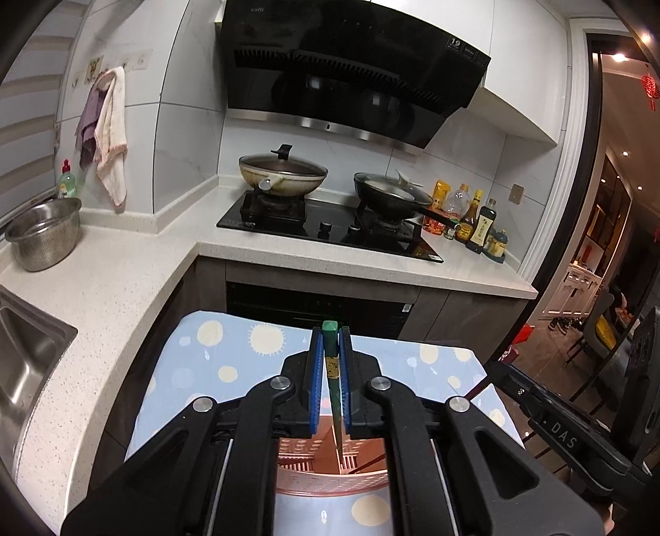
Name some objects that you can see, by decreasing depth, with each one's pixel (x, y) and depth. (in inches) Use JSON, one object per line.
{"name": "black gas stove", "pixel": [302, 217], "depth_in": 34.0}
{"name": "black wok", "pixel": [395, 199], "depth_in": 32.2}
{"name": "stainless steel pot", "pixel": [283, 175], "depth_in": 28.7}

